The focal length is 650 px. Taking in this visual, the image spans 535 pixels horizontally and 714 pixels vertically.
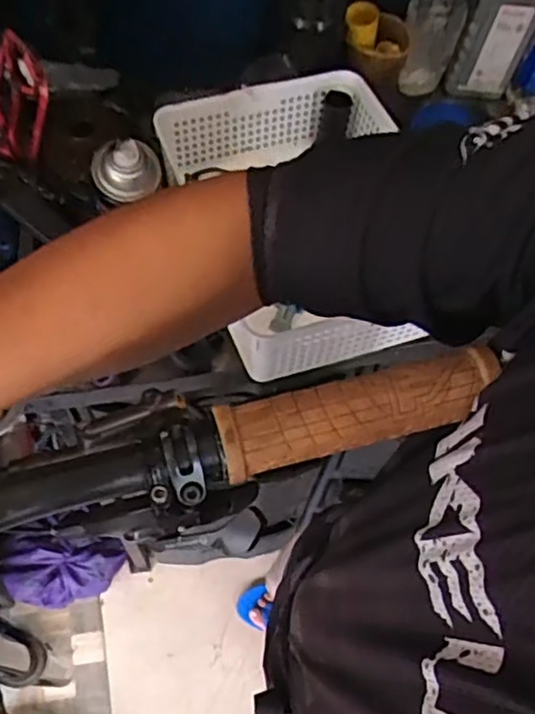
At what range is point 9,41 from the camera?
708 millimetres

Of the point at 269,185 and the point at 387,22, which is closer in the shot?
the point at 269,185

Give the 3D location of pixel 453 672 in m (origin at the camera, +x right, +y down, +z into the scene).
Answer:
(0.078, 0.132, 0.255)

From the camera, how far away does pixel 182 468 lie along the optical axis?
286 millimetres

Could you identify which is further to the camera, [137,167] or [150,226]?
[137,167]

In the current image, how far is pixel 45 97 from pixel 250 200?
42.5 cm

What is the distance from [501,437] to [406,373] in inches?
2.41

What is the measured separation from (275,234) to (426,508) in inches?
6.03

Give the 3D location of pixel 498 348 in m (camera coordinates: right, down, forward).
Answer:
(0.106, -0.001, 0.312)

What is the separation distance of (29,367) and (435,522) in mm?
197

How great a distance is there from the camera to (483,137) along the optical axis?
297mm

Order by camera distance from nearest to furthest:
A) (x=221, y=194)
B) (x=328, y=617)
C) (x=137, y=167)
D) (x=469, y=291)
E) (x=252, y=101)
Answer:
(x=469, y=291)
(x=221, y=194)
(x=328, y=617)
(x=137, y=167)
(x=252, y=101)

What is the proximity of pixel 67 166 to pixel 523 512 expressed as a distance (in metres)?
0.606

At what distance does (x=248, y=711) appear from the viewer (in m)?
1.272

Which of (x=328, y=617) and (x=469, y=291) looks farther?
(x=328, y=617)

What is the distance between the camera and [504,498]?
0.242m

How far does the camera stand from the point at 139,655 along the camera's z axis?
132.9 centimetres

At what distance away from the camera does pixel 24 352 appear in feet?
0.978

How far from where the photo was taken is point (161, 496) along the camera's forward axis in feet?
0.926

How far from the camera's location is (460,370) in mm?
307

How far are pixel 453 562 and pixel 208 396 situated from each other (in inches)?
20.07

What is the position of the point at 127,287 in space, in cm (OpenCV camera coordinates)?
(-6.8, -3.1, 32.4)

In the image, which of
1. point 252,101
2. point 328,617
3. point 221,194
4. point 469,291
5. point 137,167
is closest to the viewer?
point 469,291
